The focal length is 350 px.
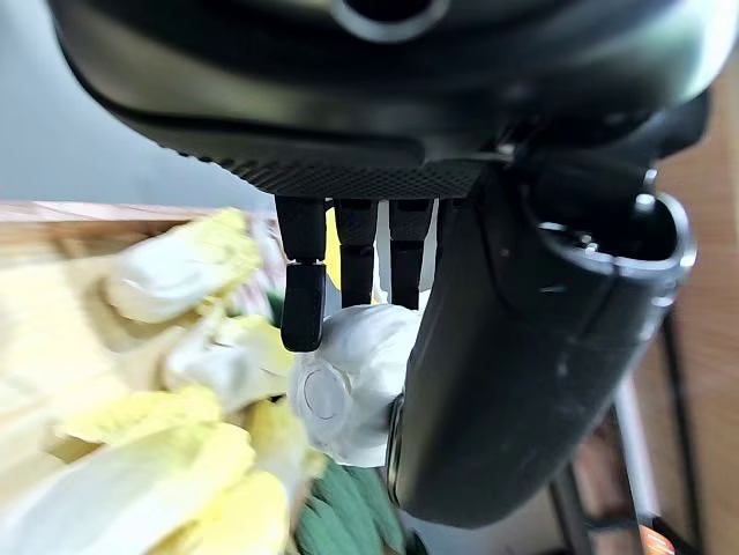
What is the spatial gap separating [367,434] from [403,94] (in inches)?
4.73

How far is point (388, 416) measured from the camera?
0.13m

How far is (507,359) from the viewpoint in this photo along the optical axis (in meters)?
0.06

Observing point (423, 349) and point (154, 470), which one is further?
point (154, 470)

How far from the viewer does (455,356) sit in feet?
0.20

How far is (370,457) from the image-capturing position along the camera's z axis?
138mm

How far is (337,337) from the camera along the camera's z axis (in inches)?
5.84

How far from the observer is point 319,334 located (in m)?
0.15

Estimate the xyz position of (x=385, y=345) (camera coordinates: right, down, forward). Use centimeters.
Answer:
(0.0, 2.2, 14.3)

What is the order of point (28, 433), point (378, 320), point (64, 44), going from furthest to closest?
point (28, 433)
point (378, 320)
point (64, 44)

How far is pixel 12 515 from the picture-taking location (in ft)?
0.60

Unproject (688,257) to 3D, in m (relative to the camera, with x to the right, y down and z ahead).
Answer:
(0.043, -0.005, 0.050)

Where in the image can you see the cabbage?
[345,387]

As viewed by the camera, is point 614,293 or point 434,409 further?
point 434,409

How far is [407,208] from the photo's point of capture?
0.483 ft

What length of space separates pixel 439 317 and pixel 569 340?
2.2 cm

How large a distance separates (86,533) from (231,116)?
0.26m

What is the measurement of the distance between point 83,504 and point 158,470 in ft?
0.14
